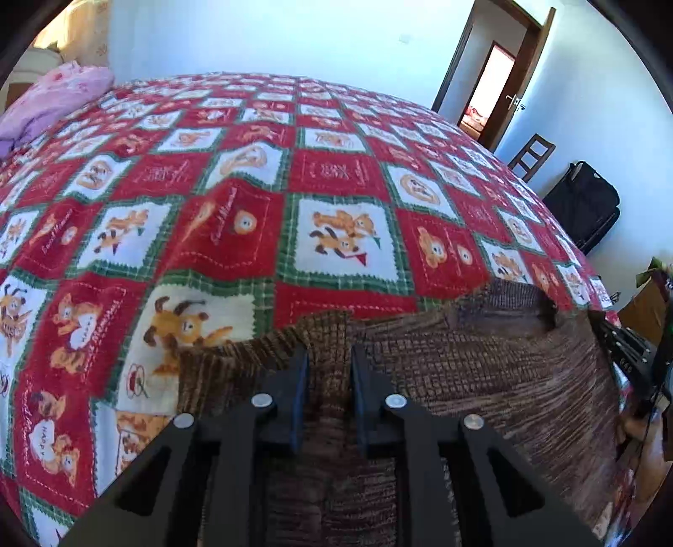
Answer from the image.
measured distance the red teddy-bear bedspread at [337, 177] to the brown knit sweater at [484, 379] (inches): 8.0
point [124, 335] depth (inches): 3.9
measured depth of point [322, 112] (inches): 14.3
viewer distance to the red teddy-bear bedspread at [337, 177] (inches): 8.7
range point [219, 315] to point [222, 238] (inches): 2.0
